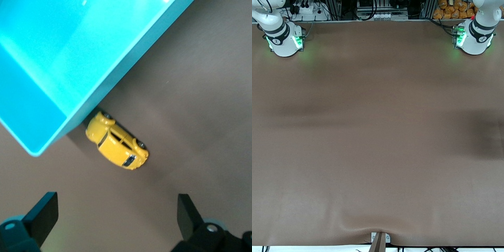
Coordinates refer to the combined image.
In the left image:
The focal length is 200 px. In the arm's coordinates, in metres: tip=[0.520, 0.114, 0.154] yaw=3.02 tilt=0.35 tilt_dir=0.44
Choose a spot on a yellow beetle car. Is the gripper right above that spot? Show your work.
Yellow beetle car: pixel (117, 146)
Spot straight below the gripper: (154, 141)
Error right in the image ≈ -0.050 m
Error up in the image ≈ -0.002 m
Image right, in the arm's axes = (cos(yaw), sin(yaw)) = (cos(3.02), sin(3.02)) = (-0.993, 0.121)
Image up, in the arm's axes = (-sin(yaw), cos(yaw)) = (-0.121, -0.993)
Move = error right · image right + error up · image up = -0.050 · (-0.993, 0.121) + (-0.002) · (-0.121, -0.993) = (0.050, -0.004) m
Target = tip + move = (0.520, 0.114) + (0.050, -0.004) = (0.570, 0.110) m
Length of the move = √(0.050² + (-0.004)²) = 0.050 m
Lined up (within 0.02 m)? 0.050 ≥ 0.02, so no
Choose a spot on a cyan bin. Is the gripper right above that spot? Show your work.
Cyan bin: pixel (56, 69)
Spot straight below the gripper: (154, 141)
Error right in the image ≈ -0.161 m
Error up in the image ≈ 0.109 m
Image right, in the arm's axes = (cos(yaw), sin(yaw)) = (cos(3.02), sin(3.02)) = (-0.993, 0.121)
Image up, in the arm's axes = (-sin(yaw), cos(yaw)) = (-0.121, -0.993)
Move = error right · image right + error up · image up = -0.161 · (-0.993, 0.121) + 0.109 · (-0.121, -0.993) = (0.147, -0.128) m
Target = tip + move = (0.520, 0.114) + (0.147, -0.128) = (0.667, -0.014) m
Length of the move = √(0.147² + (-0.128)²) = 0.195 m
Lined up (within 0.02 m)? 0.195 ≥ 0.02, so no
